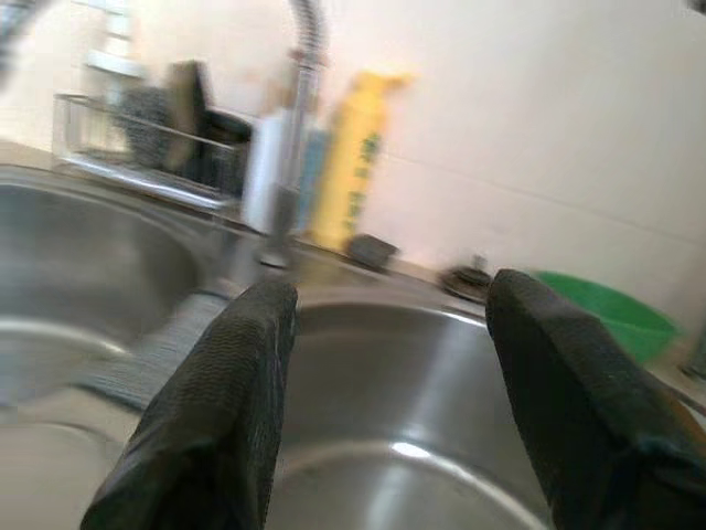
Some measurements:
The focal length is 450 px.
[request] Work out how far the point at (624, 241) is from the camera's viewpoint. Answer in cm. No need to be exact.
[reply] ~46 cm
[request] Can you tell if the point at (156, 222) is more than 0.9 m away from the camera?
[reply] nope
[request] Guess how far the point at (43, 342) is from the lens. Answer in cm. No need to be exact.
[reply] ~45 cm
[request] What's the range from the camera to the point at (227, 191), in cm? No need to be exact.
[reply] ~47 cm
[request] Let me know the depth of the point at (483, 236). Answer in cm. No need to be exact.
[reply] ~48 cm
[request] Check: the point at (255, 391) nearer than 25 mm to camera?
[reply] nope
